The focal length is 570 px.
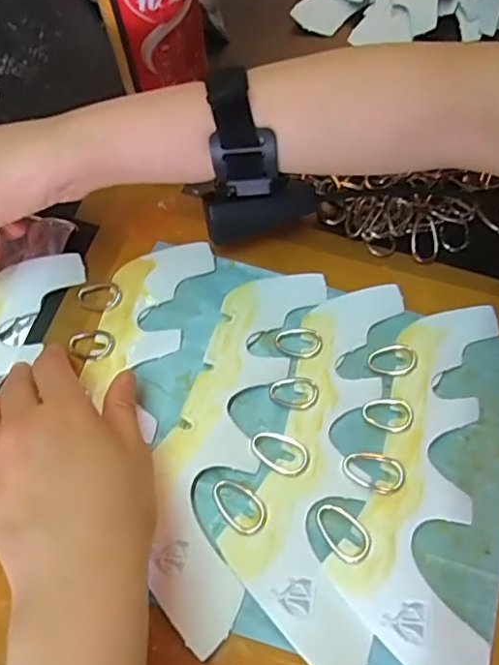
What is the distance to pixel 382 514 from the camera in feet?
1.01

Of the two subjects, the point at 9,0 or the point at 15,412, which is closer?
the point at 15,412

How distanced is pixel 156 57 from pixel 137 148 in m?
0.12

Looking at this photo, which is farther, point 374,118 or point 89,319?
point 89,319

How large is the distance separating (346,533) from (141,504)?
0.12 metres

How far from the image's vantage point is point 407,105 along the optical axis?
0.962 ft

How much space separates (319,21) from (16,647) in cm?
47.2

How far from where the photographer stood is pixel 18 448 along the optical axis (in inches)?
10.58

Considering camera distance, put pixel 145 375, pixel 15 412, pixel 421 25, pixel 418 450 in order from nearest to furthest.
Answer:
pixel 15 412 < pixel 418 450 < pixel 145 375 < pixel 421 25

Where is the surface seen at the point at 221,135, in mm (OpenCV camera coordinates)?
(-15, -106, 304)

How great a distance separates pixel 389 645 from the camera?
0.29 m

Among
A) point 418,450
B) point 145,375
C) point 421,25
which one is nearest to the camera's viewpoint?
point 418,450

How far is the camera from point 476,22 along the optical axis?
1.504ft

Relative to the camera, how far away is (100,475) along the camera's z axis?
260 mm

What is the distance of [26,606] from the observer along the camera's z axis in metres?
0.23

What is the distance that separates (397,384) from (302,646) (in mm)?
150

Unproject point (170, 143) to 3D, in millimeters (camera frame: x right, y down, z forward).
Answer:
(-42, -102, 307)

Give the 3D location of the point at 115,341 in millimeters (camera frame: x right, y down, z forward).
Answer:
(-82, 5, 357)

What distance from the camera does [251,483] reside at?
325mm

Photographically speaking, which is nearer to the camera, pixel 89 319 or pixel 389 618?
pixel 389 618

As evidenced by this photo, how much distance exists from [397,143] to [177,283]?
162 mm

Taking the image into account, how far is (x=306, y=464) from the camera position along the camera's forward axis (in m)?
0.32

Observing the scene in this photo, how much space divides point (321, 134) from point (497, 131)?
0.302 feet
